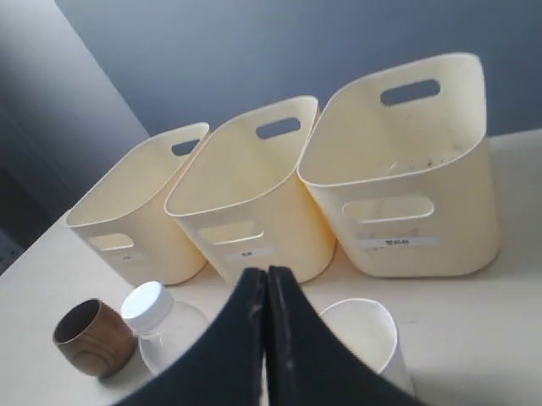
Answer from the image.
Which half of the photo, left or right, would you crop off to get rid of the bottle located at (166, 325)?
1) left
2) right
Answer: 1) left
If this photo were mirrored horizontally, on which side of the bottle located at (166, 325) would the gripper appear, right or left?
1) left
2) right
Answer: 1) left
